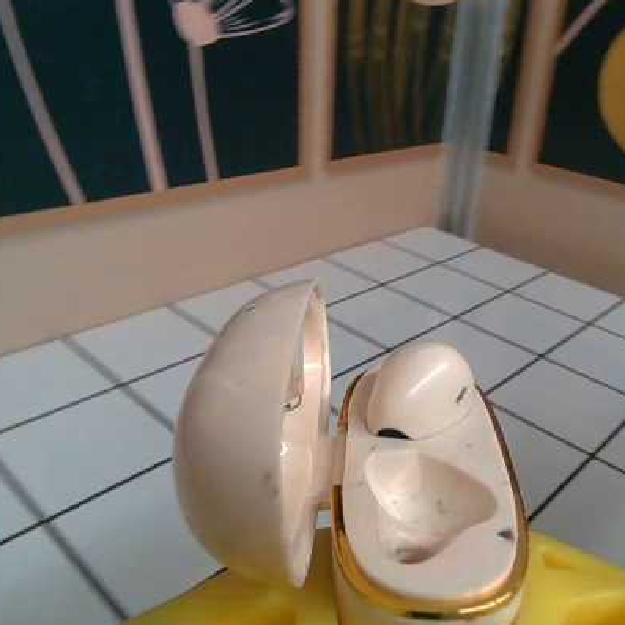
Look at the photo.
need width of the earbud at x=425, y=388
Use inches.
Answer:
It measures about 0.6 in.
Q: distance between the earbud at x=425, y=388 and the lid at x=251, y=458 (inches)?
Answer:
The distance is about 1.2 in.
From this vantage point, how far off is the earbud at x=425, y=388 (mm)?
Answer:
About 86 mm.
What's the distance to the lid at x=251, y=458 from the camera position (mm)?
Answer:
Maybe 61 mm.
